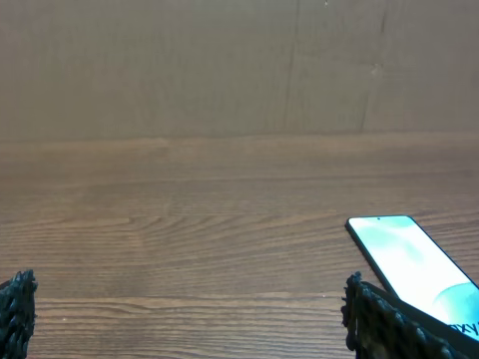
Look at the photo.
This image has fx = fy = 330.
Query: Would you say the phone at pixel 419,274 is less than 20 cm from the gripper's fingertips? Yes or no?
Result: No
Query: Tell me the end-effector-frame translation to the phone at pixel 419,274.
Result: 21.2 cm to the right, 14.0 cm down and 16.1 cm forward
